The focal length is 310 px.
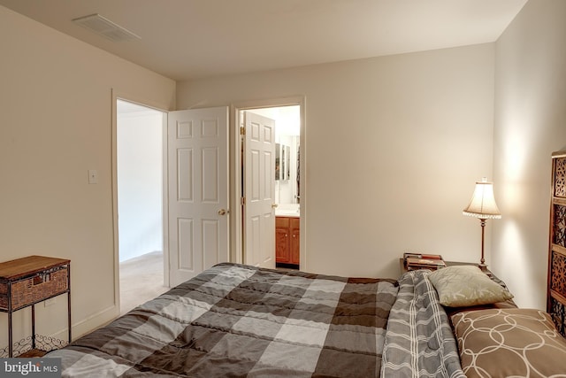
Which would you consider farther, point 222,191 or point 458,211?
point 222,191

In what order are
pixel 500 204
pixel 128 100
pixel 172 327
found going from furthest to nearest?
pixel 128 100
pixel 500 204
pixel 172 327

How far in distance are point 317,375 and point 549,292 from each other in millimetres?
1301

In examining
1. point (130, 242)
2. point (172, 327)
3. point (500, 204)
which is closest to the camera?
point (172, 327)

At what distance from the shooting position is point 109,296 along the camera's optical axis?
9.79 ft

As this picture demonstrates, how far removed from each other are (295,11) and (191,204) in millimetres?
2326

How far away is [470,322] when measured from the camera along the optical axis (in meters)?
1.17

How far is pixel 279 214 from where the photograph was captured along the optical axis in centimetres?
457

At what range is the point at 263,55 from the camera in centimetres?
293

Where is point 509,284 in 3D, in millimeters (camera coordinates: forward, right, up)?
(2221, 1610, -678)

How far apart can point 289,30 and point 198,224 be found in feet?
7.40

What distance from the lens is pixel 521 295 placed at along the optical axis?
6.56ft

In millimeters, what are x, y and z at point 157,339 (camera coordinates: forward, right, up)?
(1294, -518, -622)

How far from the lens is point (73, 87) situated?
260cm

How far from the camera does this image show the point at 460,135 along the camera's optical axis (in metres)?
2.76

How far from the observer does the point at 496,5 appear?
2.10m

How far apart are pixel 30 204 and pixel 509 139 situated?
3.56 meters

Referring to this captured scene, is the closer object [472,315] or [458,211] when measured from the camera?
[472,315]

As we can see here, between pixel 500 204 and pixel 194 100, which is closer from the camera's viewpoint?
pixel 500 204

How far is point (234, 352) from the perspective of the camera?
1.20 meters

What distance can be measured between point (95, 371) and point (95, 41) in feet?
8.61

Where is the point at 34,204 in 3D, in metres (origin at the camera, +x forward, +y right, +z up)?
(2.33, -1.85, -0.12)

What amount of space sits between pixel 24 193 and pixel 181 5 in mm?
1738
